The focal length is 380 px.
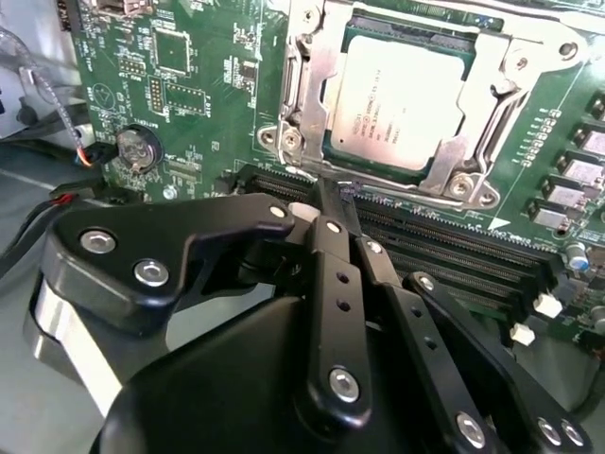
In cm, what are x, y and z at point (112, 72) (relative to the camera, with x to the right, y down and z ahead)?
(-8.7, -7.0, 17.0)

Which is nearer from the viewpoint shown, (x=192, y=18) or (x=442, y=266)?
(x=192, y=18)

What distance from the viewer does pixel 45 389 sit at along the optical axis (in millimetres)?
132

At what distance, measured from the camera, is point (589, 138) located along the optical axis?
120mm

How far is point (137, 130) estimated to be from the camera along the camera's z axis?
0.180 m

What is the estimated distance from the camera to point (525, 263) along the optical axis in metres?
0.159

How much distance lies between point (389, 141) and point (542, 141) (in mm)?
53

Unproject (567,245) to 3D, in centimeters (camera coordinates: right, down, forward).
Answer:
(10.8, 0.8, 15.1)

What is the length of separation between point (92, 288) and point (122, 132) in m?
0.137

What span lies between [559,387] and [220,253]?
0.164 meters

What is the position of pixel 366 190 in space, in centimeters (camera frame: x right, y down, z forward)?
(2.8, -1.5, 16.3)

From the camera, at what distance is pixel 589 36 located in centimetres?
11.0

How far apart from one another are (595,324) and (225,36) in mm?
198

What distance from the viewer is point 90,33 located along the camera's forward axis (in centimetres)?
16.1

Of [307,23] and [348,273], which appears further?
[307,23]

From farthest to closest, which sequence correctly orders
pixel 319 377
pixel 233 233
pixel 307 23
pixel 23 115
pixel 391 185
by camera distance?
1. pixel 23 115
2. pixel 391 185
3. pixel 307 23
4. pixel 233 233
5. pixel 319 377

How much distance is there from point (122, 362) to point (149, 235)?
1.03 inches

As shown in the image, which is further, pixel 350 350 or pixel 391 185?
pixel 391 185

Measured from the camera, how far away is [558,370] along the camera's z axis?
0.170m

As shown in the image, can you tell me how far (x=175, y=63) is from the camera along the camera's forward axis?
15.7cm

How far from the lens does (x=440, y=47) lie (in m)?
0.120

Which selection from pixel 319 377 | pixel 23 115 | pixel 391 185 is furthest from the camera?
pixel 23 115

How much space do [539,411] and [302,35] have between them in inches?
5.09
